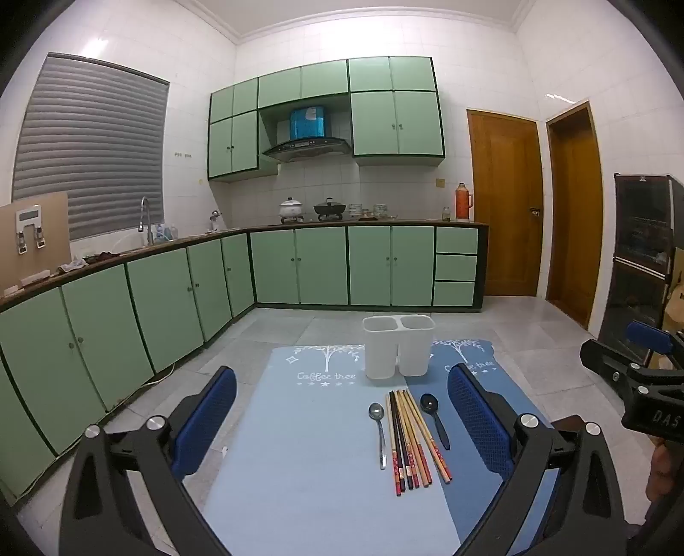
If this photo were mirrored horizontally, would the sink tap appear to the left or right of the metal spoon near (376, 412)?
right

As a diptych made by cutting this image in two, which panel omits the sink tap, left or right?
right

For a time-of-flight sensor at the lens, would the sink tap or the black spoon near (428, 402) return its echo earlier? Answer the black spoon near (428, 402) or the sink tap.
the black spoon

